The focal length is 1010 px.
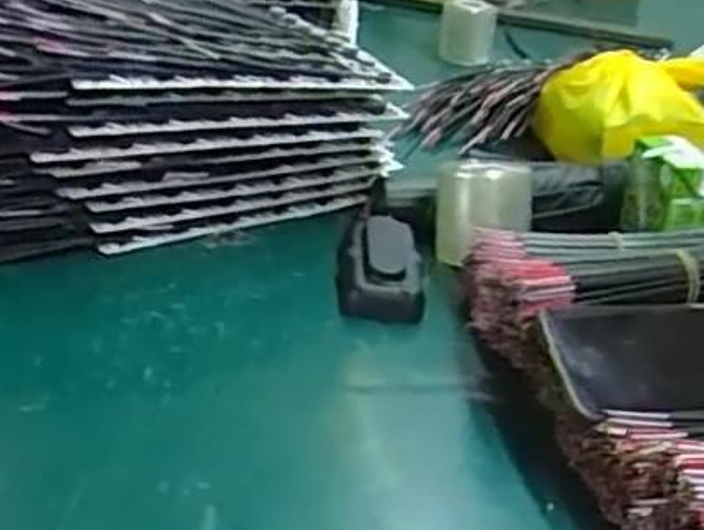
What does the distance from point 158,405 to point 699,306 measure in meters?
0.286

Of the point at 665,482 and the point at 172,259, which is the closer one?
the point at 665,482

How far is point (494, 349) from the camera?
58.4cm

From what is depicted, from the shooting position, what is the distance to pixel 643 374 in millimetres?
487

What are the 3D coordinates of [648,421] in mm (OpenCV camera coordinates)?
(136, 72, 459)

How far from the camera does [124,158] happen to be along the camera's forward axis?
638 mm

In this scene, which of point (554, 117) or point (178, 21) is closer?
point (178, 21)

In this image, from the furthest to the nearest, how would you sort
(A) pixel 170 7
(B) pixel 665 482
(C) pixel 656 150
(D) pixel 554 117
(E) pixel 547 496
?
(D) pixel 554 117
(A) pixel 170 7
(C) pixel 656 150
(E) pixel 547 496
(B) pixel 665 482

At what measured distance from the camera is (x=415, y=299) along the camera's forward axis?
0.610 metres

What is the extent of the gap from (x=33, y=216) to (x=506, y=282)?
29.9 centimetres

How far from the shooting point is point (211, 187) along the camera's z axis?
683 mm

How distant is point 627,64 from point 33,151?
43.6 centimetres

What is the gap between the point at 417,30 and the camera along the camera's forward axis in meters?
1.249

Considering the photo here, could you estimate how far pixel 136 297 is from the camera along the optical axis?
61.2 centimetres

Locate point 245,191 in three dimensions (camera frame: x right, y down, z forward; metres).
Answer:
(-0.073, -0.051, 0.697)

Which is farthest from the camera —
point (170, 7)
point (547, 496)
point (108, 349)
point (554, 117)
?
point (554, 117)

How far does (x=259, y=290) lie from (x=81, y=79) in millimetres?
167

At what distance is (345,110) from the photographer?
2.299 feet

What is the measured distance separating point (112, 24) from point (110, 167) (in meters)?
0.092

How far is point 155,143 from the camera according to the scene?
645 mm

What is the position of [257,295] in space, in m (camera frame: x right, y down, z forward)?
(-0.059, 0.019, 0.639)

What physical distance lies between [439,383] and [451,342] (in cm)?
3.9

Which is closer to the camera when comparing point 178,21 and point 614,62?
point 178,21
